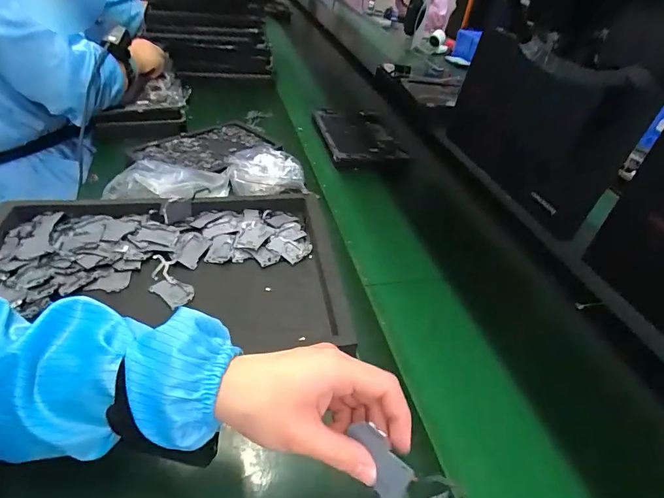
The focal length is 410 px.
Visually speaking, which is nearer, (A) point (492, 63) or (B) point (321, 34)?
(A) point (492, 63)

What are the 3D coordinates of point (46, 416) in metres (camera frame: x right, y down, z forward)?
(-0.185, 0.109, 0.263)

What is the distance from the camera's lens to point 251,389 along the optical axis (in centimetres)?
25.2

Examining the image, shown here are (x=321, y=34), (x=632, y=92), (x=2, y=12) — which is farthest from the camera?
(x=321, y=34)

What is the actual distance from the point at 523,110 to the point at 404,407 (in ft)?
2.210

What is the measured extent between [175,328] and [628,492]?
1.486 feet

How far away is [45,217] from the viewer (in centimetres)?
54.1

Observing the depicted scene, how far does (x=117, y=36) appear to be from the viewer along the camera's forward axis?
732mm

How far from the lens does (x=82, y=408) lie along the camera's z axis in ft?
0.872

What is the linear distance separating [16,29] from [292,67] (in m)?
0.648

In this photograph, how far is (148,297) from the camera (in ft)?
1.549

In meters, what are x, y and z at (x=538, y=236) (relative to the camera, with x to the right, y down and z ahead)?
(0.343, -0.021, 0.672)

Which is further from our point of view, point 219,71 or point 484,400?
point 219,71

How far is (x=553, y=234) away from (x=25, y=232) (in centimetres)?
76.0

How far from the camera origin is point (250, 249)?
1.781ft

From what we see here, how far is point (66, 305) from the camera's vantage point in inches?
11.58

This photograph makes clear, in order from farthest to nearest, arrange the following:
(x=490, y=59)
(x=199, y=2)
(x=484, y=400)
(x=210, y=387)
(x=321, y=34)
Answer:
(x=321, y=34)
(x=199, y=2)
(x=490, y=59)
(x=484, y=400)
(x=210, y=387)

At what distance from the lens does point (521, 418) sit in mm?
439

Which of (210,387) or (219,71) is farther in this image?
(219,71)

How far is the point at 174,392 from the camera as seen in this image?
242 millimetres

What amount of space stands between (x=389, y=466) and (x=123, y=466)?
0.238 m

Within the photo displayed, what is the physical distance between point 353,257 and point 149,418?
1.262 feet

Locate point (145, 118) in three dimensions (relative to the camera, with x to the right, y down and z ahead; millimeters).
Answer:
(-358, -250, 780)
